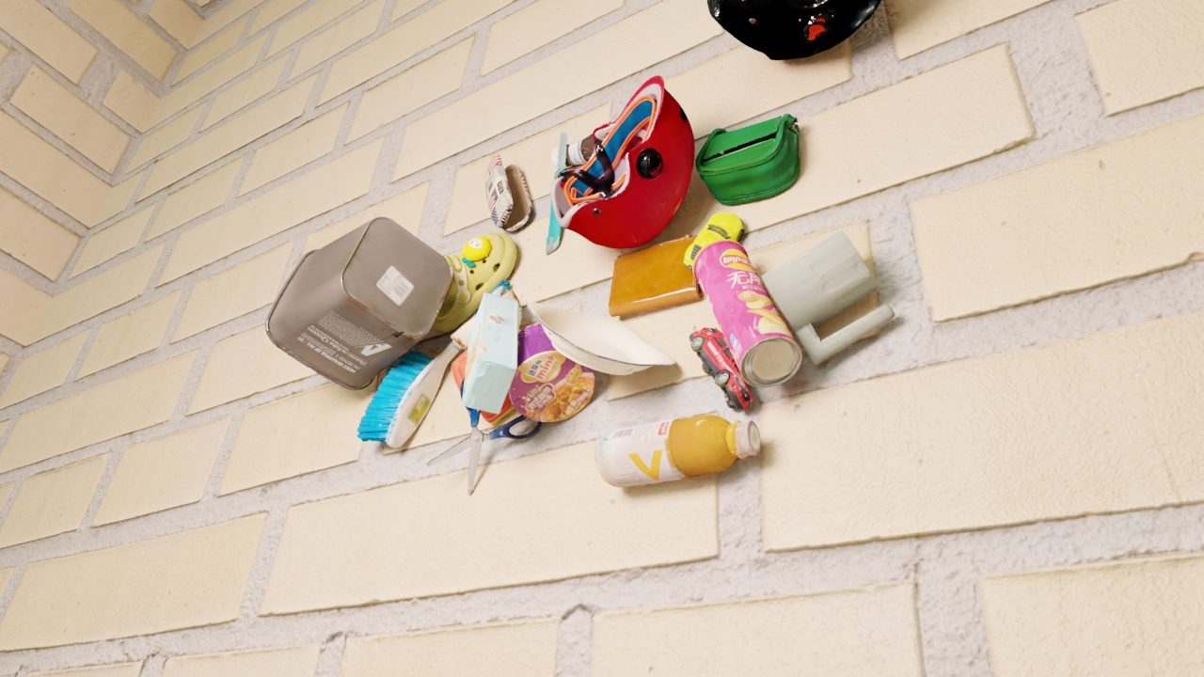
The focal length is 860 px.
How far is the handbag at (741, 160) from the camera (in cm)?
116.7
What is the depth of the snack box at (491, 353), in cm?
111.6
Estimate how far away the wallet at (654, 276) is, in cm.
116.6
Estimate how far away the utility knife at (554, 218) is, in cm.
137.4
